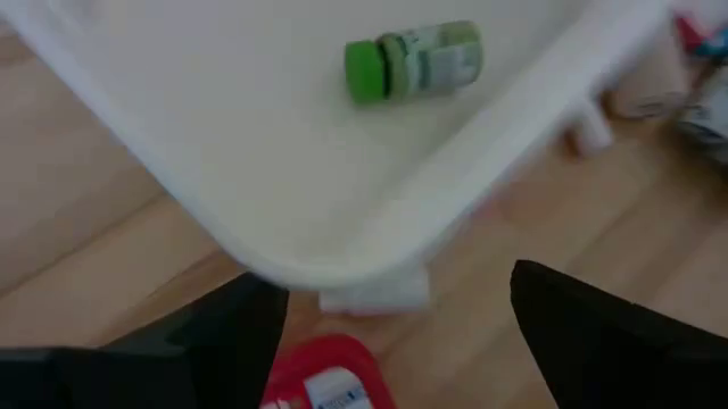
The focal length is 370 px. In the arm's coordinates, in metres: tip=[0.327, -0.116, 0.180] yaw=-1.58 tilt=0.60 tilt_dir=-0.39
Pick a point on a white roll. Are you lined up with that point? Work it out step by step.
White roll: pixel (375, 298)
Going straight down, the gripper lands at: (324, 278)
Error right in the picture ≈ 0.032 m
Error up in the picture ≈ -0.014 m
Picture right, in the arm's axes = (cos(yaw), sin(yaw)) = (cos(-1.58), sin(-1.58)) = (-0.009, -1.000)
Picture up, in the arm's axes = (-sin(yaw), cos(yaw)) = (1.000, -0.009)
Move = error right × picture right + error up × picture up = 0.032 × (-0.009, -1.000) + (-0.014) × (1.000, -0.009) = (-0.014, -0.032) m
Target = tip + move = (0.327, -0.116) + (-0.014, -0.032) = (0.313, -0.148) m
Length of the move = √((-0.014)² + (-0.032)²) = 0.035 m
Lined up (within 0.02 m)? 0.035 ≥ 0.02, so no
